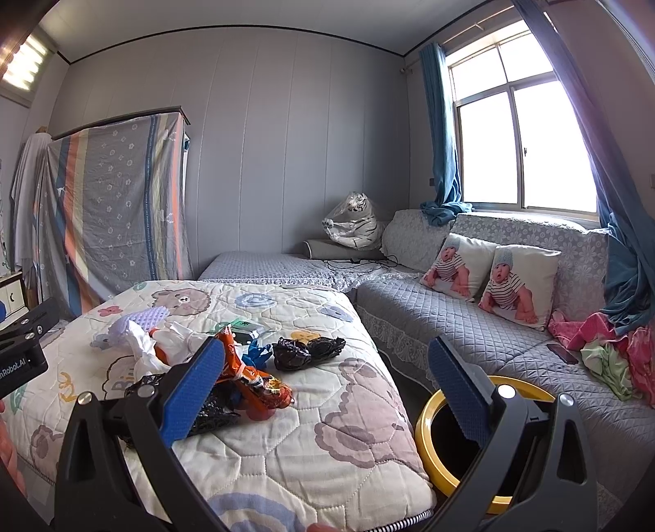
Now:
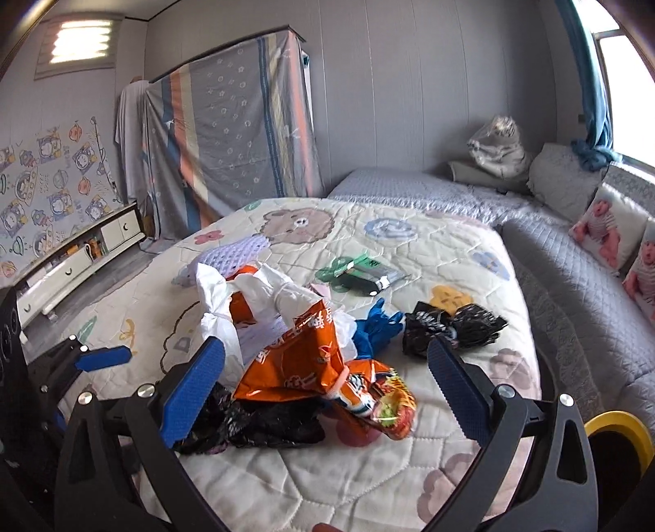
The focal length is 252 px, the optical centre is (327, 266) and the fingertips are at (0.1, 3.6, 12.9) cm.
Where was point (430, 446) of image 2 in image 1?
[310, 412]
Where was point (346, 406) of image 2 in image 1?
[248, 382]
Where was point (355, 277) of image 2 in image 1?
[234, 332]
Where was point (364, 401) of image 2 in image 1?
[257, 378]
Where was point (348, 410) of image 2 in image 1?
[250, 384]
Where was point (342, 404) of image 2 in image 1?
[245, 381]
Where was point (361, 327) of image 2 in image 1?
[245, 356]
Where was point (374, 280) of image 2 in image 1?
[248, 332]
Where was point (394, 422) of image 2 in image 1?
[279, 392]
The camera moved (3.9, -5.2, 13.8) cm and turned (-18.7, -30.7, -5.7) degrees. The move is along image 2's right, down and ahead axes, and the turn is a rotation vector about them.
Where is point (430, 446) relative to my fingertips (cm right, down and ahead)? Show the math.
Match in image 1: (310, 412)
Lens distortion: too large to triangulate
Estimated depth ≈ 14.7 cm
Right of the camera ≈ 8.0 cm
Down from the camera ≈ 14.1 cm
Offset = (right, down, depth) - fingertips = (8.0, 14.1, 14.7) - (0.1, 3.6, 12.9) = (7.9, 10.5, 1.8) cm
If I closed now, would that point be between the fingertips? no
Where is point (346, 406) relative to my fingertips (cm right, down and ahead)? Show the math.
Match in image 1: (248, 382)
Lens distortion: significant, but it mostly cancels in the depth
With the camera's turn undone = (248, 382) rotated by (18.7, 30.7, 5.7) degrees = (382, 289)
Disparity in y = 289 - 406 = -117 px
Pixels from centre = 289 - 266 = 23 px
Depth = (focal length * move down - pixels from centre * move ahead) / disparity = (252 * (-5.2) - 23 * 13.8) / (-117) = (-1310.4 - 317.4) / (-117) = -1627.8 / (-117) = 13.9 cm
Right of the camera ≈ 1.2 cm
Down from the camera ≈ 8.8 cm
Offset = (right, down, depth) - fingertips = (1.2, 8.8, 13.9) - (0.1, 3.6, 12.9) = (1.1, 5.2, 1.0) cm
If I closed now, would that point be between the fingertips? no
